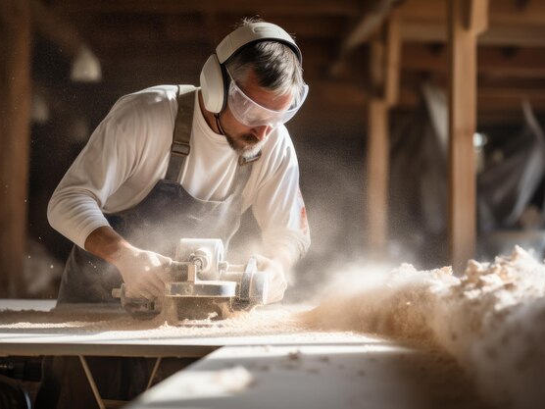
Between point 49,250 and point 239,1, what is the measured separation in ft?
8.41

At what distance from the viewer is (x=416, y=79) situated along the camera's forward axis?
31.8 ft

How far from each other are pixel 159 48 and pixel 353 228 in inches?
89.2

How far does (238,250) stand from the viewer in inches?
139

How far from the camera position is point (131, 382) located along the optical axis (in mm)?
2388

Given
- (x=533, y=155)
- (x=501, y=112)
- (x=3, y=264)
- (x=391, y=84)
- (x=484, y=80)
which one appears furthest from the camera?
(x=501, y=112)

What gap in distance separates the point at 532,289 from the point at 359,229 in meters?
4.44

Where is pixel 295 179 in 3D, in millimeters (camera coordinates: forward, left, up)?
(3391, -112, 120)

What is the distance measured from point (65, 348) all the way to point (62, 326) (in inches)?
22.5

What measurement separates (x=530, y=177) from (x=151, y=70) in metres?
6.30

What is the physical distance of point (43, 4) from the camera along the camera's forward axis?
13.2 ft

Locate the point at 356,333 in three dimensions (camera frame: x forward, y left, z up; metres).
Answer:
(2.42, -0.29, -0.45)

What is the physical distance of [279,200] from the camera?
10.9 feet

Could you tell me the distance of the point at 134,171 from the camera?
308cm

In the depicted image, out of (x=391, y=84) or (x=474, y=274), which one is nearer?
(x=474, y=274)

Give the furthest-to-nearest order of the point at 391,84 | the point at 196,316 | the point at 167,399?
the point at 391,84, the point at 196,316, the point at 167,399

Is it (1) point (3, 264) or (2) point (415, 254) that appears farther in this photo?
(2) point (415, 254)

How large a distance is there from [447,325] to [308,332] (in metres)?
0.57

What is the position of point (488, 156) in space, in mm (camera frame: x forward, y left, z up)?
(14492, -4523, 1005)

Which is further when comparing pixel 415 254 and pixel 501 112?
pixel 501 112

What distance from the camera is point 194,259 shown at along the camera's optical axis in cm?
258

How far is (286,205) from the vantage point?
333 cm

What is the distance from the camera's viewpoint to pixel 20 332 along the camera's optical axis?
2.47 meters
